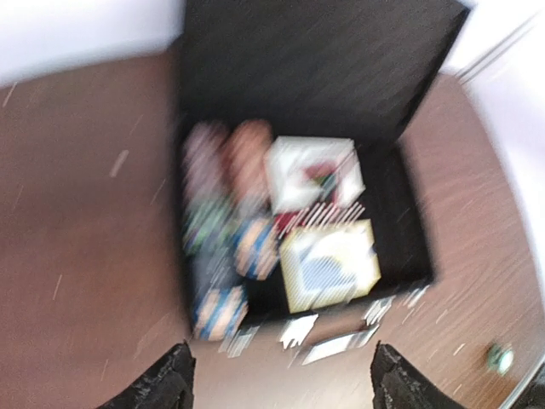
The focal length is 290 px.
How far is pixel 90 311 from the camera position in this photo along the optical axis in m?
0.218

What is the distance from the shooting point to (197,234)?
0.766ft

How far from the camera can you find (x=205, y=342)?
0.245 metres

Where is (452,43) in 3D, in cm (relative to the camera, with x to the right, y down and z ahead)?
(20.4, -20.0, 25.5)

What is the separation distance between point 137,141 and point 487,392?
629 millimetres

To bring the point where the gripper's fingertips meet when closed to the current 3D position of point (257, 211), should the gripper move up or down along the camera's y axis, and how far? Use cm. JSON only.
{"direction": "up", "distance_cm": 5.4}

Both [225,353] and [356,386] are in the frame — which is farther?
[356,386]

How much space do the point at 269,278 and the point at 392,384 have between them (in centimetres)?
19.1

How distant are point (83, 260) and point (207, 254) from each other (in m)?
0.128

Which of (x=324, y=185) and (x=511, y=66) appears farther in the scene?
(x=511, y=66)

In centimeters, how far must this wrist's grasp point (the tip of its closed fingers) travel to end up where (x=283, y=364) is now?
19.4

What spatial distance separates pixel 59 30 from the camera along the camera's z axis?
0.794 feet

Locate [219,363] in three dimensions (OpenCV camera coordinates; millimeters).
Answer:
(-57, 142, 243)

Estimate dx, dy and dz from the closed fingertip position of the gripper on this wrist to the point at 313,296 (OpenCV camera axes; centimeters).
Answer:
(3.0, 2.5, 16.4)

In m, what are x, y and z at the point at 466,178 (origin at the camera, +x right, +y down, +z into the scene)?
(0.325, -0.060, 0.426)

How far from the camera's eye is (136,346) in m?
0.224

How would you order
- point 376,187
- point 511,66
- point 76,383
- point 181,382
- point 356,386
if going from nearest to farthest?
point 181,382 < point 76,383 < point 356,386 < point 376,187 < point 511,66

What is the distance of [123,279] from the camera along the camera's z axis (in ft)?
0.776

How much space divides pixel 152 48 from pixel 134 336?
1.125ft

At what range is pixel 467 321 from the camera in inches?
13.66

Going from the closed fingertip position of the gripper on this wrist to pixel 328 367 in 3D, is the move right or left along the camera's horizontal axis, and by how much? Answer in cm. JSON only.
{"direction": "right", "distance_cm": 5.0}

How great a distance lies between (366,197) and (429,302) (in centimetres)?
16.8

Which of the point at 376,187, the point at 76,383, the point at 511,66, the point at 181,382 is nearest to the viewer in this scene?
the point at 181,382

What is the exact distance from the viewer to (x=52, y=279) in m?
0.212

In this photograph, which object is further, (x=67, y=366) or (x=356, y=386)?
(x=356, y=386)

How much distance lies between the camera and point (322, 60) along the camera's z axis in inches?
10.21

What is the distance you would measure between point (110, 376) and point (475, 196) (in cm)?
57.6
